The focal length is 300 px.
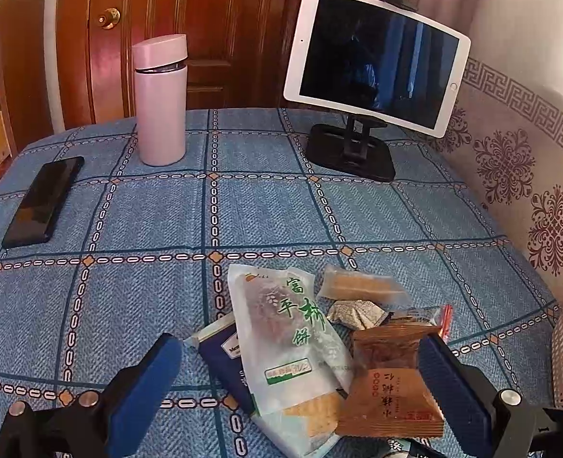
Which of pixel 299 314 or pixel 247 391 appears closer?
pixel 247 391

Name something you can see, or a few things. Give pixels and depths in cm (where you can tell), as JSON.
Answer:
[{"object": "blue checked tablecloth", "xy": [108, 314], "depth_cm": 20.0}, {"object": "wooden door", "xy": [204, 11], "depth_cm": 68.5}, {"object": "brown packet", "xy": [389, 388], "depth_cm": 14.8}, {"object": "stand", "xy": [352, 154], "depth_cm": 40.4}, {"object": "white-green packet", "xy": [286, 347], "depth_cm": 17.8}, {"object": "black phone", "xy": [43, 202]}]

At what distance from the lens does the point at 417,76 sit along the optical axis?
0.33 meters

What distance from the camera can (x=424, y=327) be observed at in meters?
0.18

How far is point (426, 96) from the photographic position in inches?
13.50

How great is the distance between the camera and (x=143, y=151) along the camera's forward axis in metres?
0.35

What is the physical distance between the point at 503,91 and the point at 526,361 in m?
0.41

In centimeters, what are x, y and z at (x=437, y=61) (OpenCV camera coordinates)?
(20.6, -23.4, 31.3)

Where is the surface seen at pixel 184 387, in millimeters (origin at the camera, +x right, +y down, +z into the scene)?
(-67, 105, 170)

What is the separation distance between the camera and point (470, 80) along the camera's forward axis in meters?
0.38

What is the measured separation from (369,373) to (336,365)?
23 millimetres

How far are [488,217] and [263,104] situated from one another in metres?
0.77

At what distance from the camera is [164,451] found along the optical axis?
135 millimetres

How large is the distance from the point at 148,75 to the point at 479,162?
0.52 m

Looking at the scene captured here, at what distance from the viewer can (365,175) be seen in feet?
1.31

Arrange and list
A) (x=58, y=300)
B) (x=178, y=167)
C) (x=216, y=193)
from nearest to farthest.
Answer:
(x=58, y=300) → (x=216, y=193) → (x=178, y=167)

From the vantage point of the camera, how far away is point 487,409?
5.4 cm

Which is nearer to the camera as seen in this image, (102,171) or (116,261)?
(116,261)
